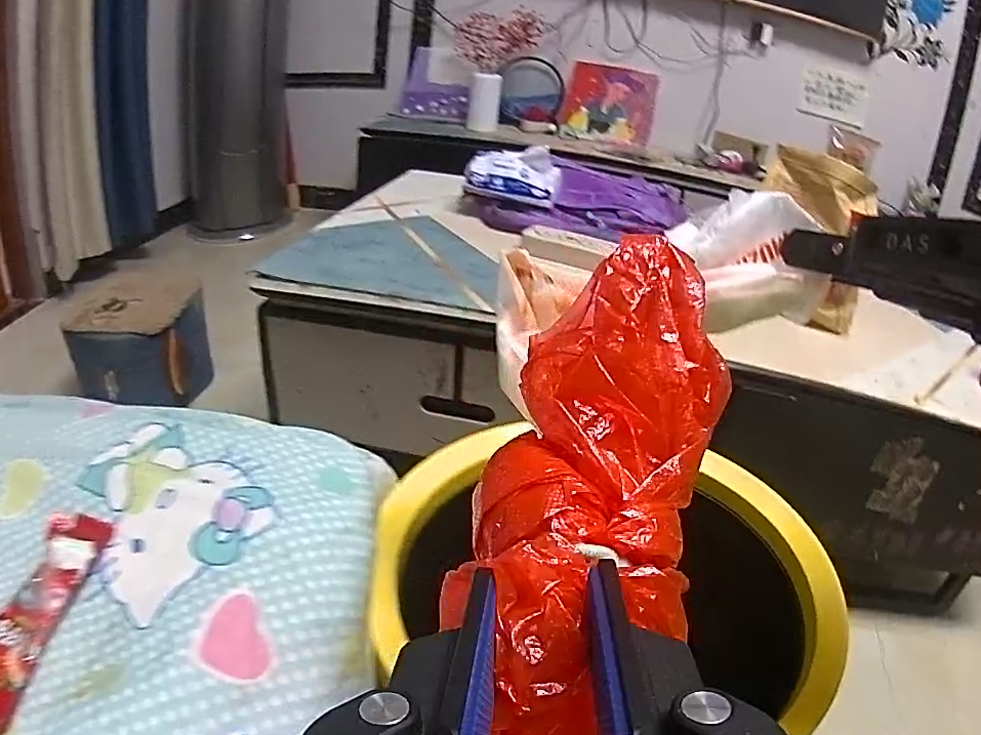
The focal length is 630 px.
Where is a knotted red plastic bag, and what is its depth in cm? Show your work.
Location: (605, 494)
Edges: (475, 489), (679, 561)
Apparent size = sqrt((679 - 475)^2 + (561 - 489)^2) = 216 px
True size ≈ 4.9 cm
Distance from the camera = focal length * true size / apparent size = 630 * 4.9 / 216 = 14.3 cm
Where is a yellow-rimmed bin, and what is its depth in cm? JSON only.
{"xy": [818, 576], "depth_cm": 34.3}
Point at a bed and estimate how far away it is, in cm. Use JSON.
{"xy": [210, 526], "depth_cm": 23.7}
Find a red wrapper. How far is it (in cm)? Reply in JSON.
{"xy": [29, 623], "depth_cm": 17.2}
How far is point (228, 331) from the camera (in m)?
1.509
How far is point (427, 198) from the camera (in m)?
1.158
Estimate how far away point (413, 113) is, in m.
1.968
